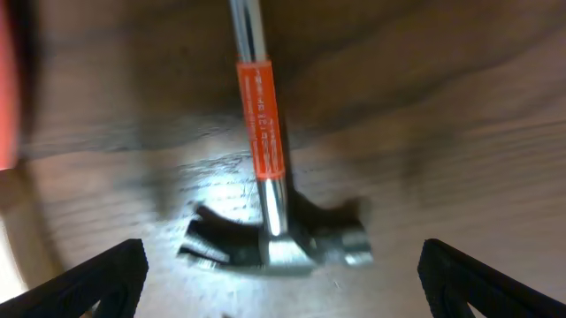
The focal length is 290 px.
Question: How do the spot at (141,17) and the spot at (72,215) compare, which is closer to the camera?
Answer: Going with the spot at (141,17).

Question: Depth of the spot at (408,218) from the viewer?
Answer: Its depth is about 11.3 cm.

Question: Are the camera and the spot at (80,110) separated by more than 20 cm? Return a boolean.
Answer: False

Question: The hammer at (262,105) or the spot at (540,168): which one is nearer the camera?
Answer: The hammer at (262,105).

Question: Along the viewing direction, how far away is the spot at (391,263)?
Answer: Approximately 12.2 cm.

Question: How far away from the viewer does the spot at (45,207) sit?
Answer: Maybe 10.6 cm.

